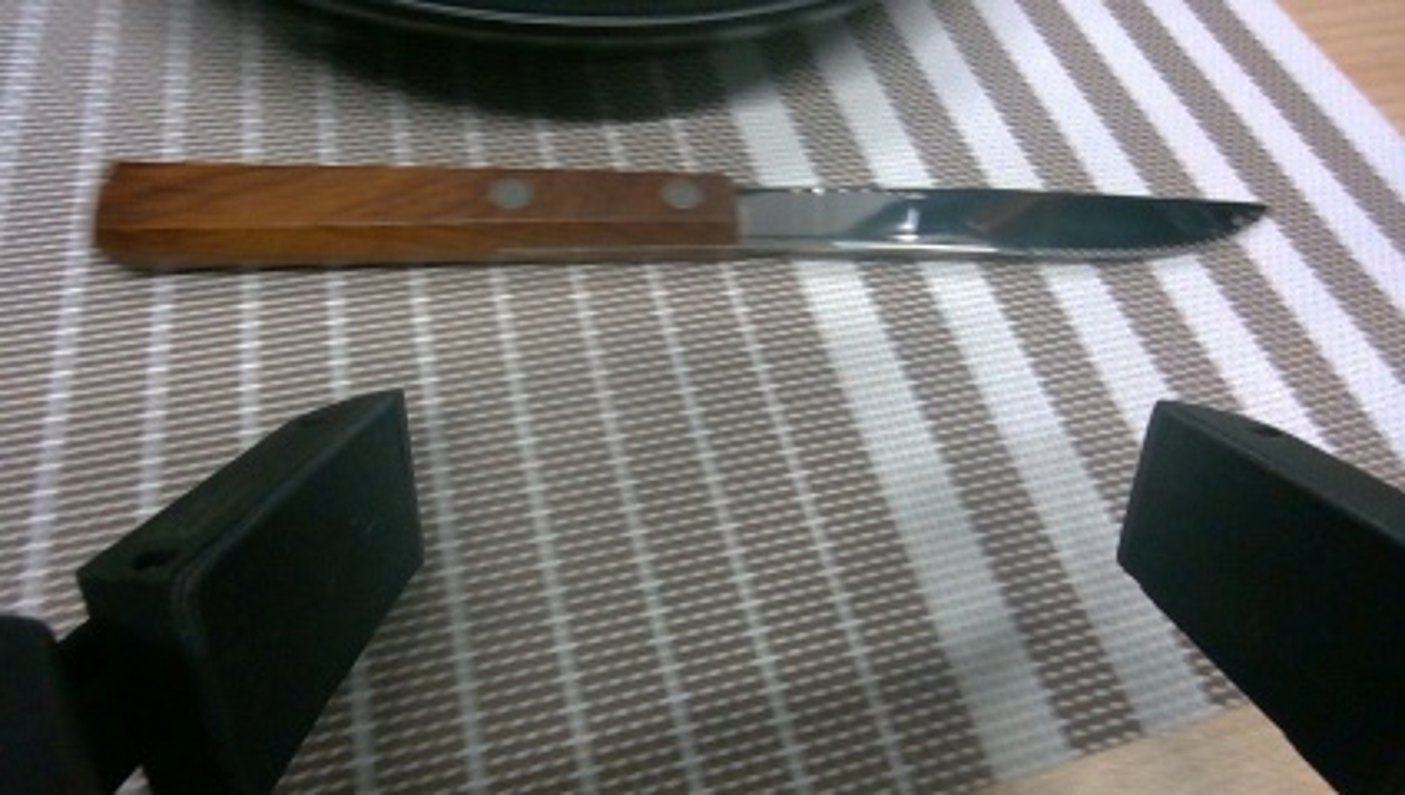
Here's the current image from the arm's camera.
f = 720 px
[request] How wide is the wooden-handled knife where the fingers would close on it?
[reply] 1.4 centimeters
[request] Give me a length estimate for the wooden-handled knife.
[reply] 20.7 centimeters
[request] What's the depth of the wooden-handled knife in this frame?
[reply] 11.0 centimeters
